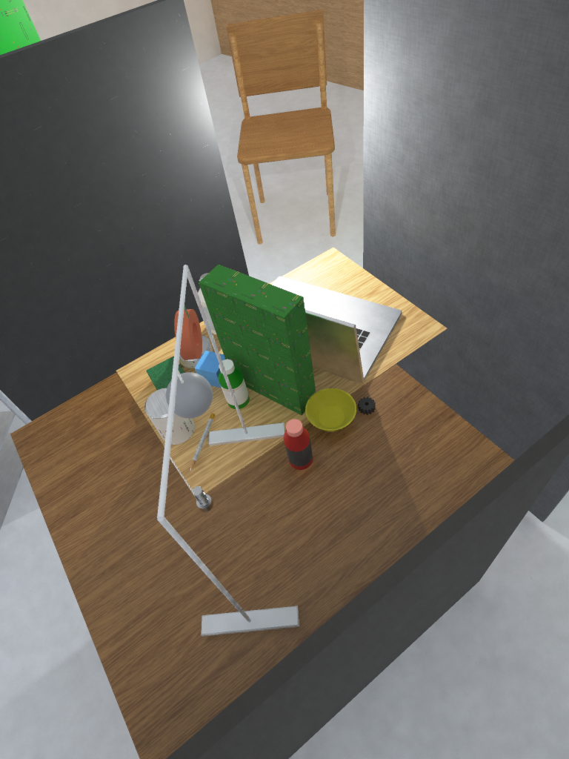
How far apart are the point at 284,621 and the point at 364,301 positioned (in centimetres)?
74.6

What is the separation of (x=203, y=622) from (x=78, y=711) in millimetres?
853

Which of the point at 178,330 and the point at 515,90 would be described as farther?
the point at 515,90

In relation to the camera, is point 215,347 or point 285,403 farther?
point 285,403

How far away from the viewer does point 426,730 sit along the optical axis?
1190mm

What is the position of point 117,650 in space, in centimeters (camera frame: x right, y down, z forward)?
(-27.5, 44.5, 78.5)

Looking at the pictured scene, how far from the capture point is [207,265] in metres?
1.464

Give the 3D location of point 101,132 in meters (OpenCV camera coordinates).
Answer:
(-0.409, -0.551, 1.066)

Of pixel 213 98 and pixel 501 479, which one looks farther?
pixel 213 98

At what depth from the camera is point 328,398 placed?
1.019 m

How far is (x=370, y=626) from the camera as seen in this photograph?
645 millimetres

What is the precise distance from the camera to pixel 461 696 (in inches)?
48.14

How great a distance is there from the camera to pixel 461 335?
1294 millimetres

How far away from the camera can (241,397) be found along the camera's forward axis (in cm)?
102.5

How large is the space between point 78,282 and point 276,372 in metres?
0.652

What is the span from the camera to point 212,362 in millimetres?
1070

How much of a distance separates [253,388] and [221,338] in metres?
0.149

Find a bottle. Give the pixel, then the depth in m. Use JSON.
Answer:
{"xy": [298, 445], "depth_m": 0.871}
